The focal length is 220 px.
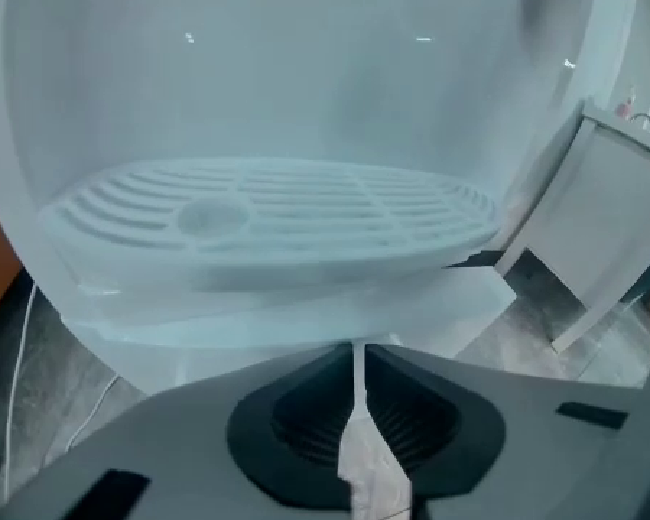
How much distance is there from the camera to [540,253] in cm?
63.1

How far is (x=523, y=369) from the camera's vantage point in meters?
0.51

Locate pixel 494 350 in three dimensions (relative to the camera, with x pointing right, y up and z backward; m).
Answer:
(0.536, -0.312, -0.558)

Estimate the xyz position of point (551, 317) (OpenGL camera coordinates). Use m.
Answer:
(1.011, -0.296, -0.670)

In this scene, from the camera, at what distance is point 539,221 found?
0.62 meters

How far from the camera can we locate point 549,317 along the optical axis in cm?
67.4

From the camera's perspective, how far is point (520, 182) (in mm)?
555

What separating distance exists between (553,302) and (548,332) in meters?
0.28

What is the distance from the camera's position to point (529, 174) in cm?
53.1

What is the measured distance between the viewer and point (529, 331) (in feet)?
2.02

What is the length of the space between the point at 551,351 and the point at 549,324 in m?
0.17

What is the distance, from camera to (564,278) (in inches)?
21.22

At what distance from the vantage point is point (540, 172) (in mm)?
526

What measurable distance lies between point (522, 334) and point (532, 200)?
54.9cm

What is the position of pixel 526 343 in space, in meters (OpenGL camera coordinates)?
(0.719, -0.331, -0.576)

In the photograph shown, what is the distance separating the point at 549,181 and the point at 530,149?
255 mm

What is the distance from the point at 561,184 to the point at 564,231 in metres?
0.19
